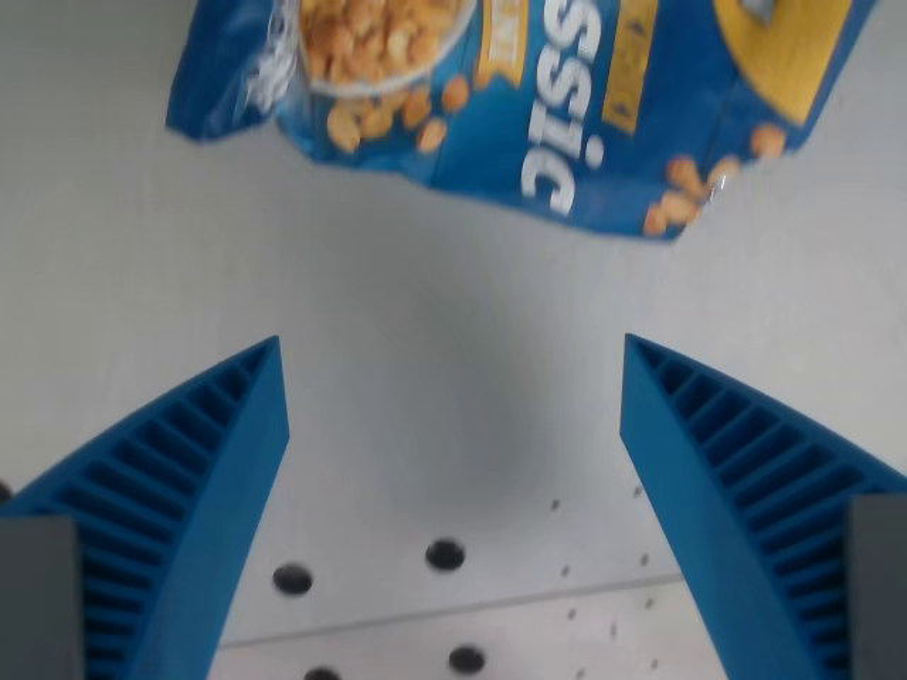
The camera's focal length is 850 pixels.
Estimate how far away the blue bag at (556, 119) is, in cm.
26.9
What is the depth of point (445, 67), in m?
0.29
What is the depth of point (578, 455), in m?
0.37
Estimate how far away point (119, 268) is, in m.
0.33
